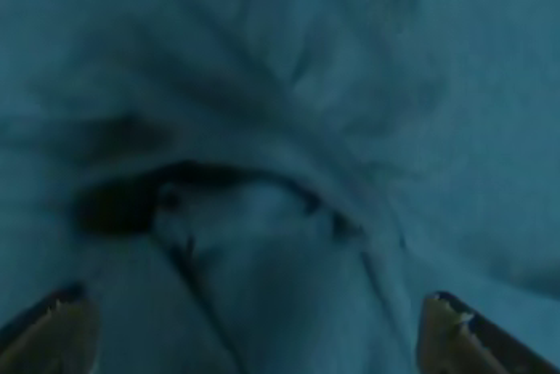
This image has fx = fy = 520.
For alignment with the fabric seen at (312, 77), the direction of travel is right.
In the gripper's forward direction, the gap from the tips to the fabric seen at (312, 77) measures 12 centimetres.
